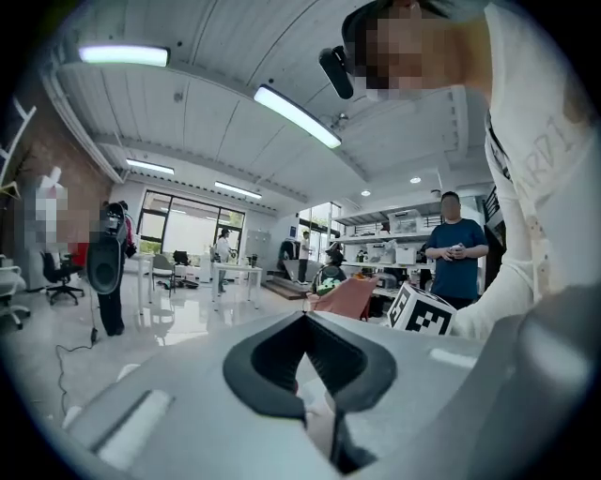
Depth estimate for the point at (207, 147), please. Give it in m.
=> about 2.140 m
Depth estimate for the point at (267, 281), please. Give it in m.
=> about 4.840 m
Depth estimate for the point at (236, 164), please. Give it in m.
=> about 2.738 m
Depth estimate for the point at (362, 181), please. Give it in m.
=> about 2.693 m
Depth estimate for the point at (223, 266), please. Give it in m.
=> about 2.143 m
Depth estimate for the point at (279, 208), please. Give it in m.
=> about 5.411 m
